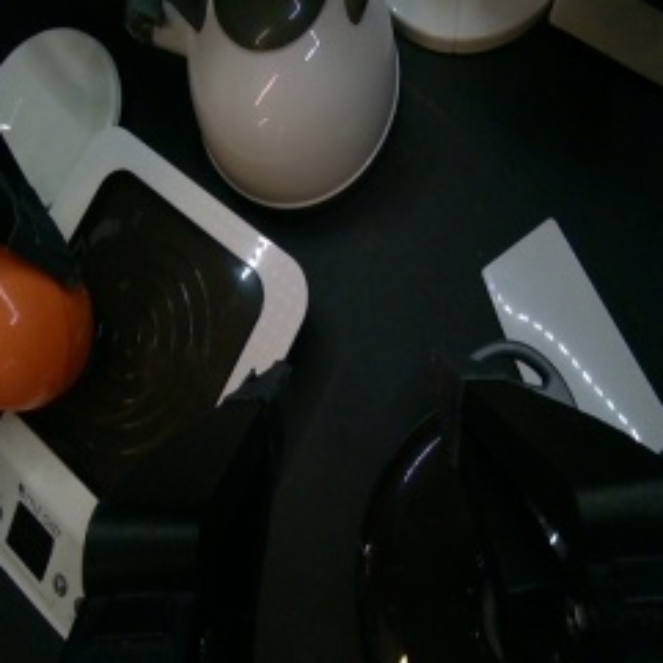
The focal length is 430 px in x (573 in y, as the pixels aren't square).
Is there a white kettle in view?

Yes

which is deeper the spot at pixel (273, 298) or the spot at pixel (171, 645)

The spot at pixel (273, 298), by depth.

